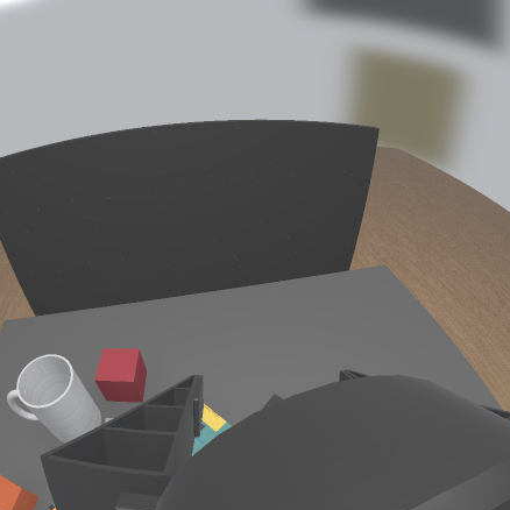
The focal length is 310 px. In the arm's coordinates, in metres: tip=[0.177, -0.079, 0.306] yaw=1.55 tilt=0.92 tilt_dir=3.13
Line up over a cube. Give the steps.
Cube: pixel (121, 375)
Spot straight below the gripper: (244, 498)
Gap right in the picture ≈ -0.156 m
Gap up in the picture ≈ 0.147 m
Picture right, in the arm's axes = (cos(yaw), sin(yaw)) = (cos(1.55), sin(1.55)) = (0.021, 1.000)
Picture up, in the arm's axes = (-sin(yaw), cos(yaw)) = (-1.000, 0.021)
Move = gap right * picture right + gap up * picture up = -0.156 * (0.021, 1.000) + 0.147 * (-1.000, 0.021) = (-0.150, -0.153) m
New position = tip + move = (0.177, -0.079) + (-0.150, -0.153) = (0.027, -0.232) m
Distance to move = sqrt((-0.150)^2 + (-0.153)^2) = 0.214 m
Lined up already (within 0.02 m)? 0.214 >= 0.02, so no
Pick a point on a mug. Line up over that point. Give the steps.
Mug: pixel (49, 387)
Spot straight below the gripper: (244, 498)
Gap right in the picture ≈ -0.261 m
Gap up in the picture ≈ 0.119 m
Picture right, in the arm's axes = (cos(yaw), sin(yaw)) = (cos(1.55), sin(1.55)) = (0.021, 1.000)
Picture up, in the arm's axes = (-sin(yaw), cos(yaw)) = (-1.000, 0.021)
Move = gap right * picture right + gap up * picture up = -0.261 * (0.021, 1.000) + 0.119 * (-1.000, 0.021) = (-0.124, -0.259) m
New position = tip + move = (0.177, -0.079) + (-0.124, -0.259) = (0.053, -0.338) m
Distance to move = sqrt((-0.124)^2 + (-0.259)^2) = 0.287 m
Lined up already (within 0.02 m)? 0.287 >= 0.02, so no
